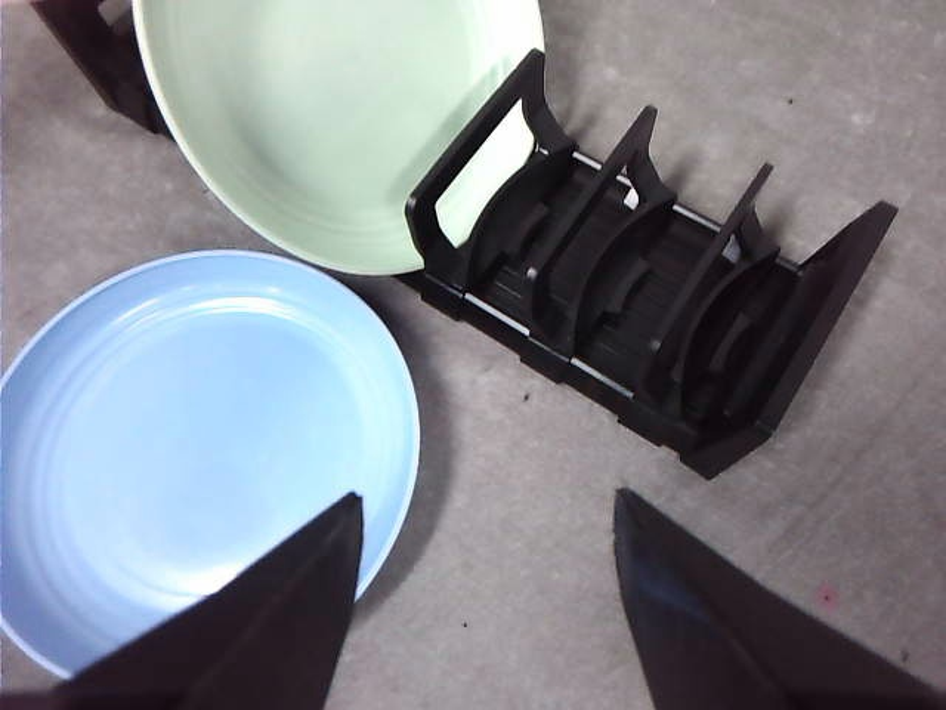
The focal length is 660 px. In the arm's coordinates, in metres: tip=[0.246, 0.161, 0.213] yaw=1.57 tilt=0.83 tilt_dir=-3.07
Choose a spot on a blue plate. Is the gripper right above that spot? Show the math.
Blue plate: at (194, 444)
Spot straight below the gripper: (515, 608)
Gap right in the picture ≈ -0.151 m
Gap up in the picture ≈ 0.071 m
Picture right, in the arm's axes = (cos(yaw), sin(yaw)) = (cos(1.57), sin(1.57)) = (0.001, 1.000)
Picture up, in the arm's axes = (-sin(yaw), cos(yaw)) = (-1.000, 0.001)
Move = gap right × picture right + gap up × picture up = -0.151 × (0.001, 1.000) + 0.071 × (-1.000, 0.001) = (-0.071, -0.151) m
Goal = tip + move = (0.246, 0.161) + (-0.071, -0.151) = (0.175, 0.010) m
Distance to move = √((-0.071)² + (-0.151)²) = 0.167 m
Lined up (within 0.02 m)? 0.167 ≥ 0.02, so no
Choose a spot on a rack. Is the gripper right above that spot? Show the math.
Rack: at (651, 309)
Spot straight below the gripper: (515, 608)
Gap right in the picture ≈ 0.070 m
Gap up in the picture ≈ 0.141 m
Picture right, in the arm's axes = (cos(yaw), sin(yaw)) = (cos(1.57), sin(1.57)) = (0.001, 1.000)
Picture up, in the arm's axes = (-sin(yaw), cos(yaw)) = (-1.000, 0.001)
Move = gap right × picture right + gap up × picture up = 0.070 × (0.001, 1.000) + 0.141 × (-1.000, 0.001) = (-0.141, 0.070) m
Goal = tip + move = (0.246, 0.161) + (-0.141, 0.070) = (0.105, 0.231) m
Distance to move = √((-0.141)² + 0.070²) = 0.157 m
Lined up (within 0.02 m)? 0.157 ≥ 0.02, so no
